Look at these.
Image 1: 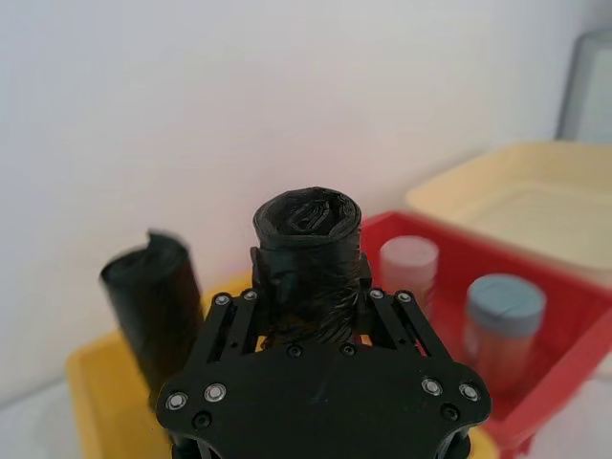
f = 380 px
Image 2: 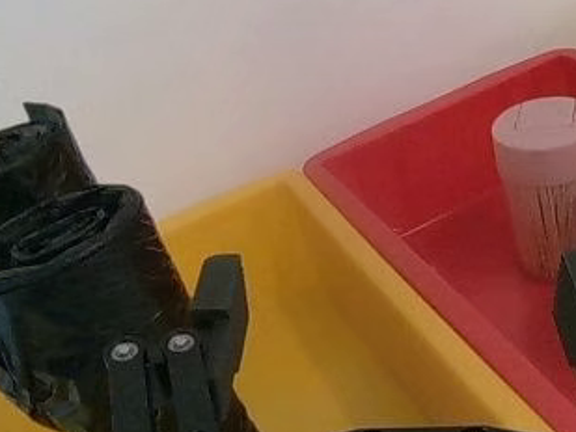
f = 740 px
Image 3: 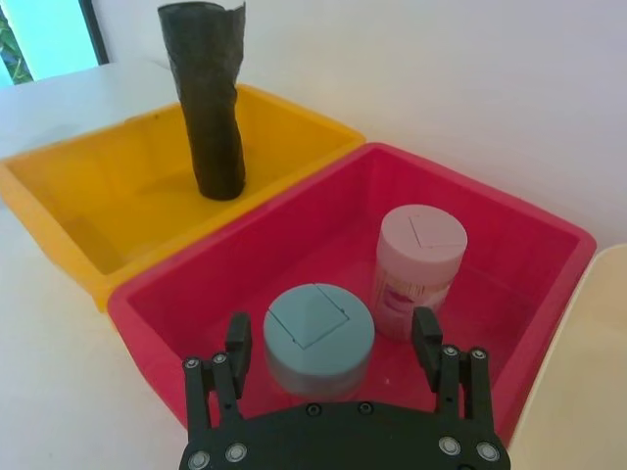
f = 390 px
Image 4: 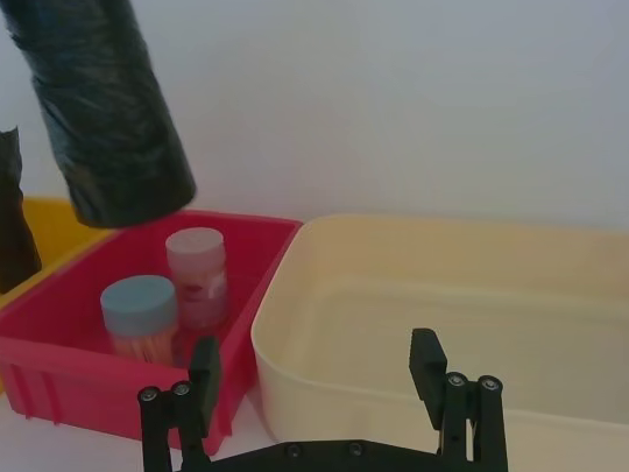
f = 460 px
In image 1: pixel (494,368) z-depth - 27 cm
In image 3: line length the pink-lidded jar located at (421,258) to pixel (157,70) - 58 cm
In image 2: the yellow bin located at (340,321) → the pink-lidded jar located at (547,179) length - 12 cm
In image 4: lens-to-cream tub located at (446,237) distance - 44 cm
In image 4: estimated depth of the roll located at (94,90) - 18 cm
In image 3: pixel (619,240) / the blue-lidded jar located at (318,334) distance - 24 cm
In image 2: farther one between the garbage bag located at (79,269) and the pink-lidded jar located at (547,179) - The pink-lidded jar
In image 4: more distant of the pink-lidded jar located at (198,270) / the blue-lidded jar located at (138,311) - The pink-lidded jar
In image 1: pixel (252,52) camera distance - 34 cm
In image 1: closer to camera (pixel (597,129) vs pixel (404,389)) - Pixel (404,389)
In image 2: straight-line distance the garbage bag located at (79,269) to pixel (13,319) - 2 cm
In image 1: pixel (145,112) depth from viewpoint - 31 cm
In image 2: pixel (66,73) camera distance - 40 cm
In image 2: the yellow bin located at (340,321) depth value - 37 cm
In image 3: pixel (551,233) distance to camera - 24 cm
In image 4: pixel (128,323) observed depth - 29 cm
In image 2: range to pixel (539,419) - 21 cm
